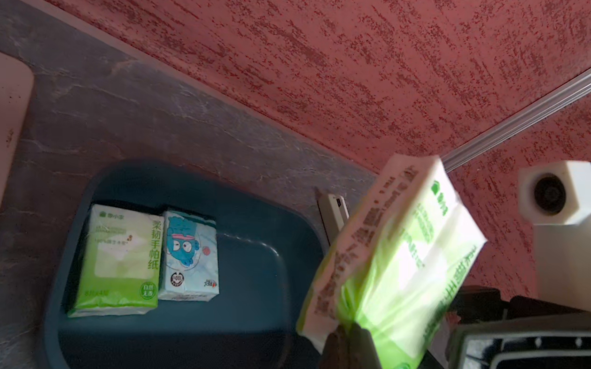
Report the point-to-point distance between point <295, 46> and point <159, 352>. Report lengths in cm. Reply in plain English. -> About 38.7 cm apart.
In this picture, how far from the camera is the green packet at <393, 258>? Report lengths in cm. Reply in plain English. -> About 9.8 cm from the camera.
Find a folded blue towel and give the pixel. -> This photo doesn't show any folded blue towel.
